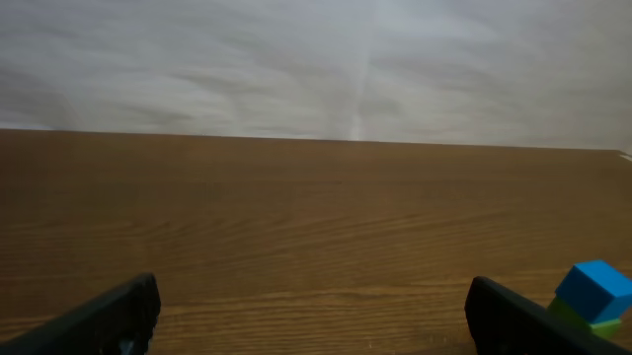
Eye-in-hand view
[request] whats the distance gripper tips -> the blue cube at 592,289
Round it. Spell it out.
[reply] nine inches
